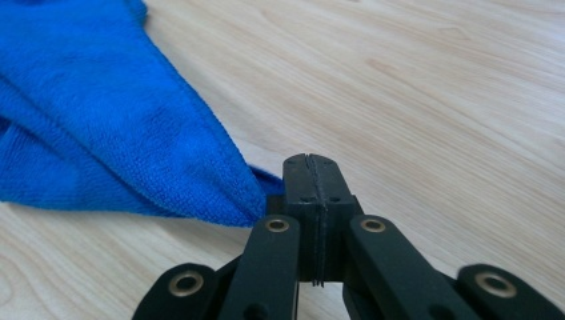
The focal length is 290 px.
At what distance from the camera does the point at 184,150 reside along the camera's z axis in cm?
13.7

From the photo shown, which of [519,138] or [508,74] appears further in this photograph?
[508,74]

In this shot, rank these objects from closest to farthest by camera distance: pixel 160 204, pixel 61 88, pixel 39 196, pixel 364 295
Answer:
pixel 364 295
pixel 160 204
pixel 39 196
pixel 61 88

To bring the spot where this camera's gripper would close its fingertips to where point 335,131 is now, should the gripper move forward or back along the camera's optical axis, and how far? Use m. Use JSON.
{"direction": "forward", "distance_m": 0.059}

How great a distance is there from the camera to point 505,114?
0.174m

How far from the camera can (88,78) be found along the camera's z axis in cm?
17.6

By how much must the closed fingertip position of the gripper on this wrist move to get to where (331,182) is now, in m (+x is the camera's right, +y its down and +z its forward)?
(0.006, 0.000, -0.022)

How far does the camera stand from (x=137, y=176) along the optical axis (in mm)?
129

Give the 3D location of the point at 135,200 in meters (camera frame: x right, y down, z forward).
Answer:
(-0.072, 0.020, 0.141)

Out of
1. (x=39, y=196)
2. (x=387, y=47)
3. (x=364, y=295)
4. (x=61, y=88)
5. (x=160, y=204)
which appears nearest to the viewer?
(x=364, y=295)

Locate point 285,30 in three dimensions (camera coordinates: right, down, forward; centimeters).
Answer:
(0.3, -9.5, 21.2)

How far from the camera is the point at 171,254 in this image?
143 millimetres

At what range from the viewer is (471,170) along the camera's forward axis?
0.158m

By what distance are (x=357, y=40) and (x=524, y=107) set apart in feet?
0.367

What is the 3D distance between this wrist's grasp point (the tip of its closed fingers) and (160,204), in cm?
6.4

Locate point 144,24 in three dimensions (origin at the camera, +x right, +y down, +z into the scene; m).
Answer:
(-0.105, -0.103, 0.220)

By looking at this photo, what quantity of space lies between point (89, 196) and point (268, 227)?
115 mm

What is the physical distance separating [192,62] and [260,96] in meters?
0.058

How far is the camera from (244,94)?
18.6 cm

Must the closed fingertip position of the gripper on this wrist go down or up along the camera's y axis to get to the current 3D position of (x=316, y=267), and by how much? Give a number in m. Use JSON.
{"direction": "down", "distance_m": 0.023}

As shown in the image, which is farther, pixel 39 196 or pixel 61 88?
pixel 61 88

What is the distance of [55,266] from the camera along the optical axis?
5.58 inches

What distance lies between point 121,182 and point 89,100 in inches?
2.32

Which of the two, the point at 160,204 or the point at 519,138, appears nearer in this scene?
the point at 160,204

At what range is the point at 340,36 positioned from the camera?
0.207 m

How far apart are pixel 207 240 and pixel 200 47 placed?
138 mm

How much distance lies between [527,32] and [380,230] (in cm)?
22.8
